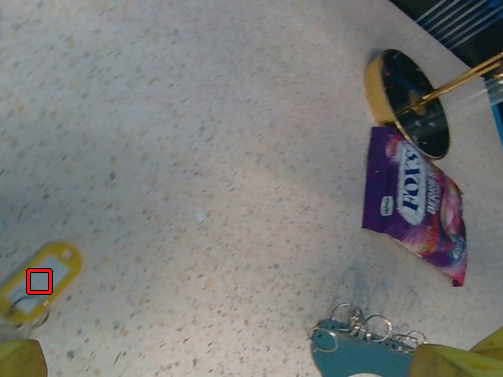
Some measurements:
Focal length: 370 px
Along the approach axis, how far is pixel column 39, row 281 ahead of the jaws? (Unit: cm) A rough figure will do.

9 cm.

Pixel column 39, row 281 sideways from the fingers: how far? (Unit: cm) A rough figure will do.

10 cm left.

